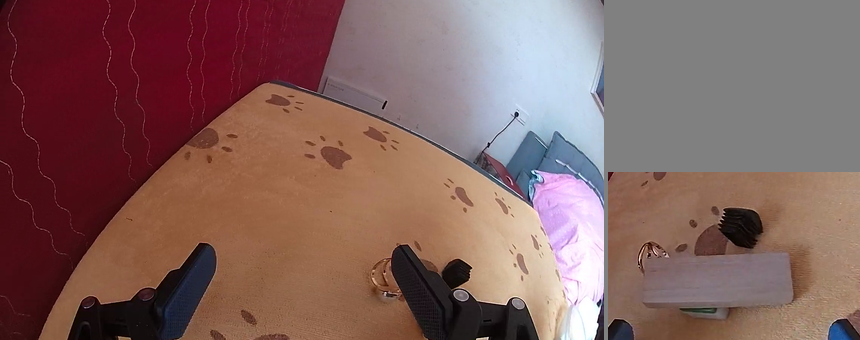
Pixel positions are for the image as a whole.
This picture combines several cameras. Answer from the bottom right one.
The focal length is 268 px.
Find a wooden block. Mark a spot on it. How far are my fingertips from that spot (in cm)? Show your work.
Where the fingertips would meet: at (734, 322), depth ≈ 12.9 cm
Wooden block: at (718, 279), depth ≈ 15.5 cm
Forward = object depth - fingertip depth = 15.5 - 12.9 = 2.6 cm
Right of the fingertips ≈ -0.9 cm
Down from the fingertips ≈ -1.8 cm
Distance = √(forward² + right² + down²) = √(2.6² + (-0.9)² + (-1.8)²) = 3.3 cm
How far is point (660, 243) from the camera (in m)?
0.252
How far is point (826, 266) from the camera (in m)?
0.158
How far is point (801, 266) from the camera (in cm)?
16.7
